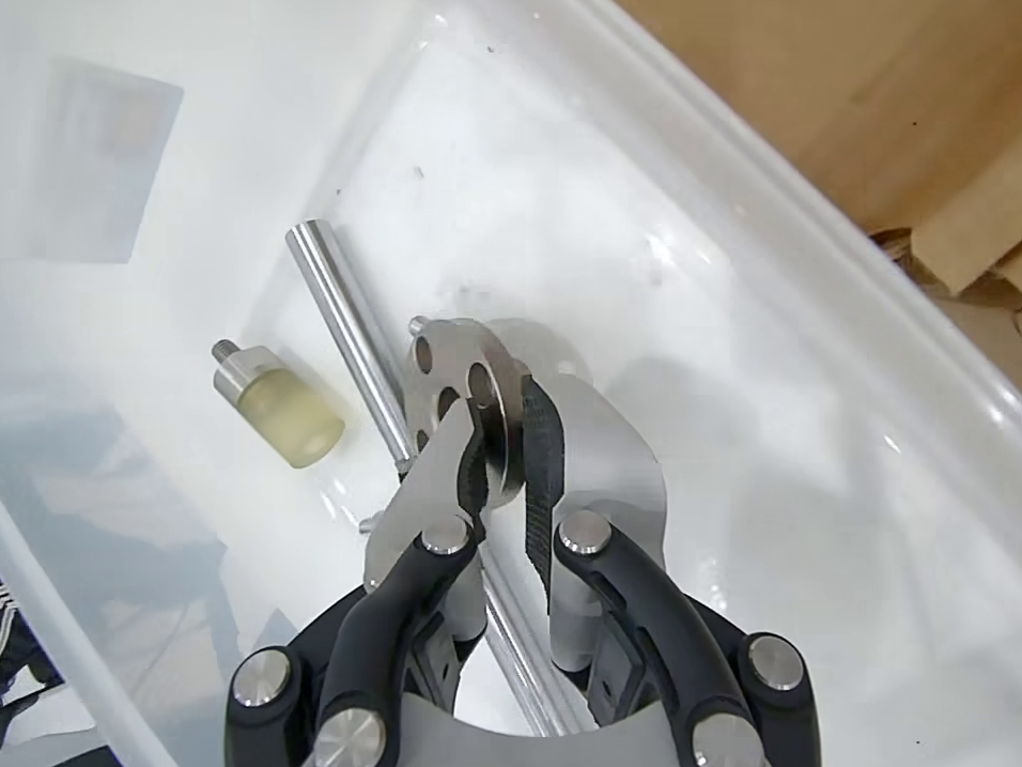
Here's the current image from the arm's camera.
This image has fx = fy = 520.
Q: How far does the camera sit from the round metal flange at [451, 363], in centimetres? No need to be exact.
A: 13cm
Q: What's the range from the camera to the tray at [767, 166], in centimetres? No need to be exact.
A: 12cm
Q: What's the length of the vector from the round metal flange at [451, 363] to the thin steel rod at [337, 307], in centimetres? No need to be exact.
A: 8cm
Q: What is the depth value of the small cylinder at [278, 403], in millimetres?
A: 190mm
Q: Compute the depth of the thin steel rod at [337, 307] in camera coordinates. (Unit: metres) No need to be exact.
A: 0.18m
